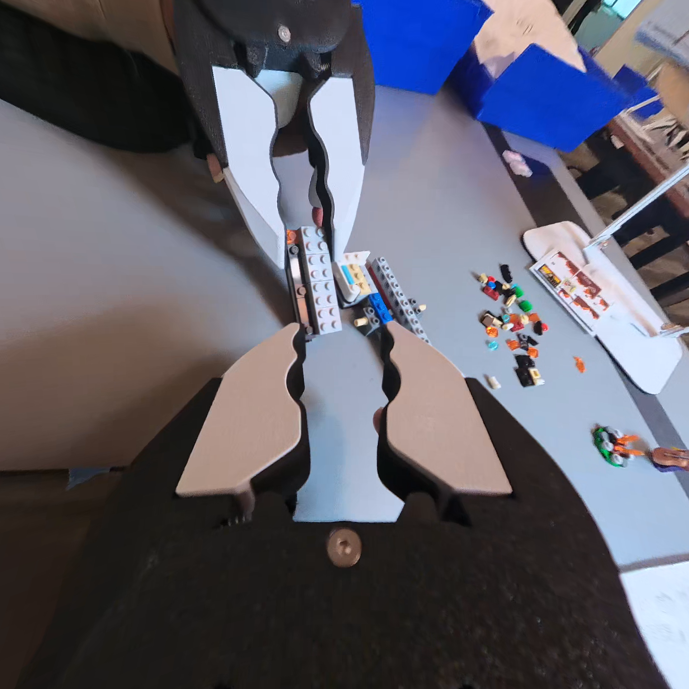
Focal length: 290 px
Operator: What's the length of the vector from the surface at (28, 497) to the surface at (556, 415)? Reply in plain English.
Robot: About 32.3 centimeters, straight-line.
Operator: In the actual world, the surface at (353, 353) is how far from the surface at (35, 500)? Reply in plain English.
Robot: Around 15.7 centimeters.
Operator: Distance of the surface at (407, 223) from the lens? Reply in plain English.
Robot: Somewhere near 28.3 centimeters.
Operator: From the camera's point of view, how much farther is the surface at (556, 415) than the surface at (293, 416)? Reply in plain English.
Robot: Looks like 16.2 centimeters.
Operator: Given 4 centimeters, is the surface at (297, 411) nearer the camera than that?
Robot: No
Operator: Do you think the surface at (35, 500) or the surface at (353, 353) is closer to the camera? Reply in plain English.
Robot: The closer one is the surface at (35, 500).
